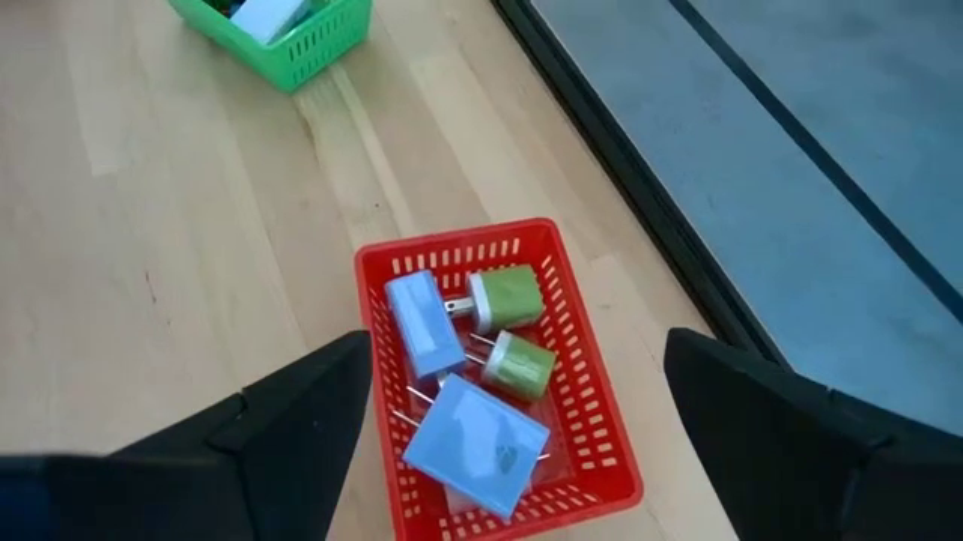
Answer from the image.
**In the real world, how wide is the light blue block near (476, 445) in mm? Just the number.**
55

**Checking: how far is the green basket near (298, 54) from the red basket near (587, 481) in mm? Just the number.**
335

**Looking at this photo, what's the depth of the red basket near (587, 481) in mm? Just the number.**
259

